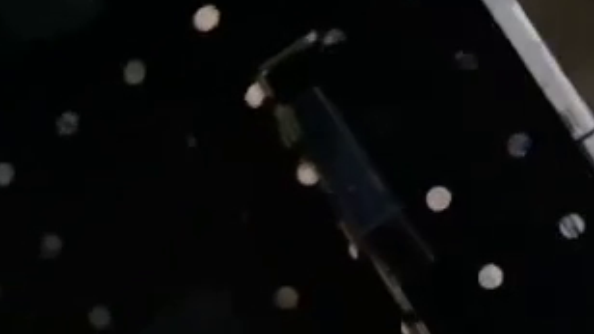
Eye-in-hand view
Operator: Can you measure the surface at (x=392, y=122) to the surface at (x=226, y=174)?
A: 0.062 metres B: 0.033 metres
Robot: A
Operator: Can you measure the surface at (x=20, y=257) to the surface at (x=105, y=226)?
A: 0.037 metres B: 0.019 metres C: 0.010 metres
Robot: A
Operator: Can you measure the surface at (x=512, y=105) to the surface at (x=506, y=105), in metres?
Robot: 0.002 metres
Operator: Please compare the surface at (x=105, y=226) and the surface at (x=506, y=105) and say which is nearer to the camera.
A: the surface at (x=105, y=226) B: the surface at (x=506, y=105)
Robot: B
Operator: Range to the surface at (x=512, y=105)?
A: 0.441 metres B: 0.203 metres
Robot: B
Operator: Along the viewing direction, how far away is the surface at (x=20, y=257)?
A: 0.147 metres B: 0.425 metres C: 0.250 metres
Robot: C
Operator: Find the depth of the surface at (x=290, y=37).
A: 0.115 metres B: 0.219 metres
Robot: B
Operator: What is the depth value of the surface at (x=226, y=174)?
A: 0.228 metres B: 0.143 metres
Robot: A
